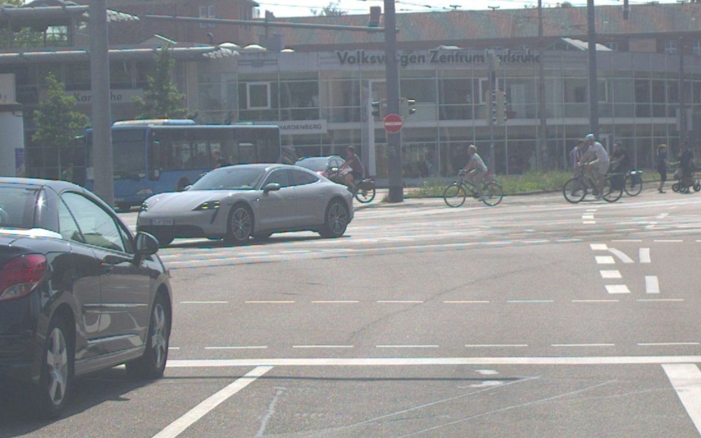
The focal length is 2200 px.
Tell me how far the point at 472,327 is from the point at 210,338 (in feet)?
8.61

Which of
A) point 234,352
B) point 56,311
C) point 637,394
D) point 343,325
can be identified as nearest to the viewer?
point 56,311

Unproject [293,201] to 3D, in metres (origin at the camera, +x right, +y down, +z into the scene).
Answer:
(-1.02, -0.31, 39.19)

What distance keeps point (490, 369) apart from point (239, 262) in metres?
15.8

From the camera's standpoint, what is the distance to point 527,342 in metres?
18.2

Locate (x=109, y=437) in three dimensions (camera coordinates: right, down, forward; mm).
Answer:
(-1306, 1179, 11952)

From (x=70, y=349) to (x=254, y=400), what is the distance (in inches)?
67.0

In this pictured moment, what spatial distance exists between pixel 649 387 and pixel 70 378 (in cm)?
417

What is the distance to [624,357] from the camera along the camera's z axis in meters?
16.9

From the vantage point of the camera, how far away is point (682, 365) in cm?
1615

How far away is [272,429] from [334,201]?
91.5ft

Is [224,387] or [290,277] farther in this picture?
[290,277]

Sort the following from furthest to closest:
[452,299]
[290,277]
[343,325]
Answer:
[290,277] > [452,299] > [343,325]

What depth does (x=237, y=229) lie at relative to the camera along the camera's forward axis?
1505 inches

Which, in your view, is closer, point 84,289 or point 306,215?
point 84,289

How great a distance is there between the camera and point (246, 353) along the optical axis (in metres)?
17.3

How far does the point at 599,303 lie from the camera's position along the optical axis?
23.3 meters

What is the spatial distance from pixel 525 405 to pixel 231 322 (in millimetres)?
7208

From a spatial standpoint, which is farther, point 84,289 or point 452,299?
point 452,299

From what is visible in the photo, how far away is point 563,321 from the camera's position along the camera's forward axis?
20627 mm

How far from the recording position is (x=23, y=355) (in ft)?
40.0

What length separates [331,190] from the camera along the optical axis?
4012 cm

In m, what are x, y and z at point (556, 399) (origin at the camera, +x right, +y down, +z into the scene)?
(1.30, 1.14, 13.96)
